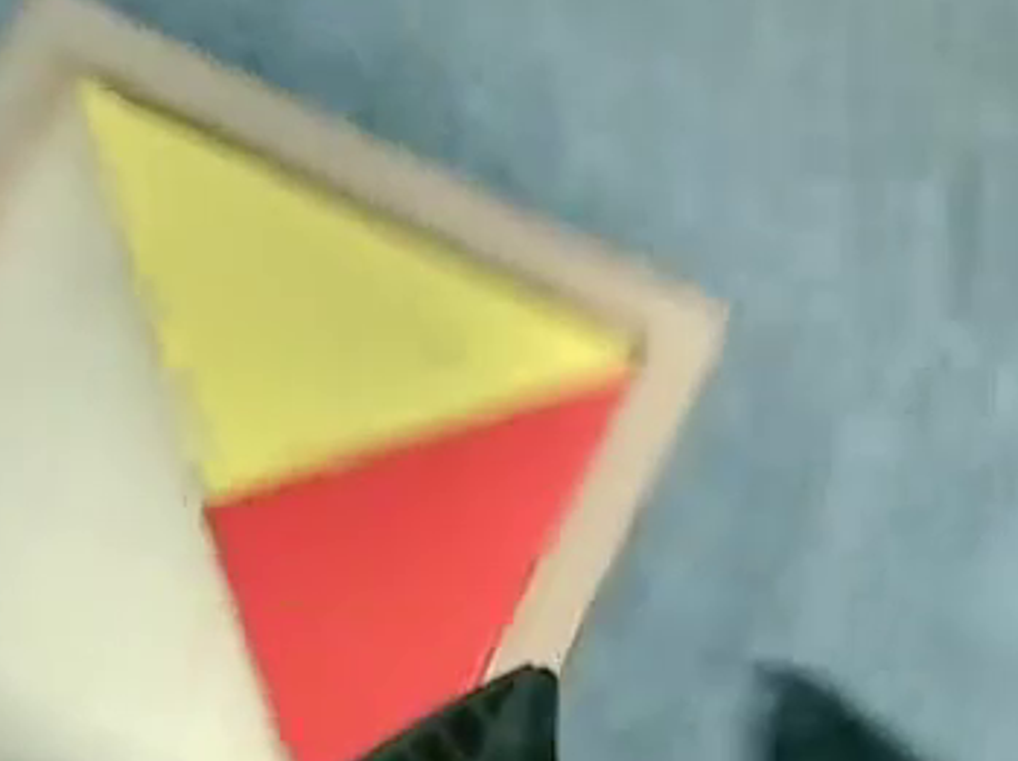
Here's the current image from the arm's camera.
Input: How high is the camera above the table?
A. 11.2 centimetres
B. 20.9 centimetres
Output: B.
